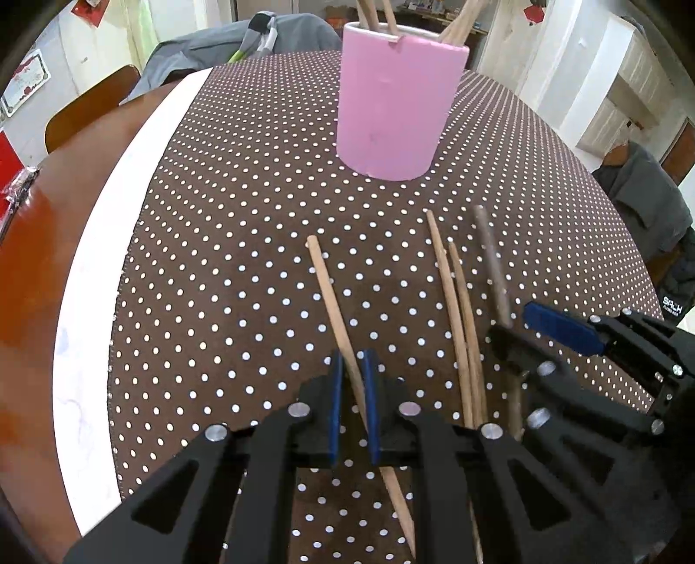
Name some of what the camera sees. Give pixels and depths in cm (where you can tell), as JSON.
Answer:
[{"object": "table", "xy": [44, 260]}, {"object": "light wooden chopstick", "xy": [335, 304], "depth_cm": 14.2}, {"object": "grey jacket", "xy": [643, 200]}, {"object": "pink cup", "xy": [393, 109], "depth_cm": 12.9}, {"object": "white strip", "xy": [113, 217]}]

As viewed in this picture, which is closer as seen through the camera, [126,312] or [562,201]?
[126,312]

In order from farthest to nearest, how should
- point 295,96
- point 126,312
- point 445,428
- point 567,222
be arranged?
point 295,96 > point 567,222 > point 126,312 > point 445,428

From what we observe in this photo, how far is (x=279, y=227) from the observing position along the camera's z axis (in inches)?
6.53

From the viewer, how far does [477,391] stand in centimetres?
12.5

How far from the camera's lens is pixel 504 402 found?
124 mm

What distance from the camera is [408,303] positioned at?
14.8cm

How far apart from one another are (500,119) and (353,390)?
38.6 centimetres

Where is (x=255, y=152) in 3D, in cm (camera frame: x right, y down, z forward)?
(-8.1, -11.7, 19.8)

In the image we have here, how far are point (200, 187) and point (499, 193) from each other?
25.2cm

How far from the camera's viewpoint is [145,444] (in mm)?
98

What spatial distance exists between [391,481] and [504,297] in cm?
12.8

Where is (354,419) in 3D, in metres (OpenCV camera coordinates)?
(0.002, 0.063, 0.119)

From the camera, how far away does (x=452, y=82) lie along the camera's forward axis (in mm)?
112

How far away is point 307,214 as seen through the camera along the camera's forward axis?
17.0cm

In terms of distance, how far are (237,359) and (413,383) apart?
9.2cm

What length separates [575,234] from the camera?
0.188 m

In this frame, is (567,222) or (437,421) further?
(567,222)
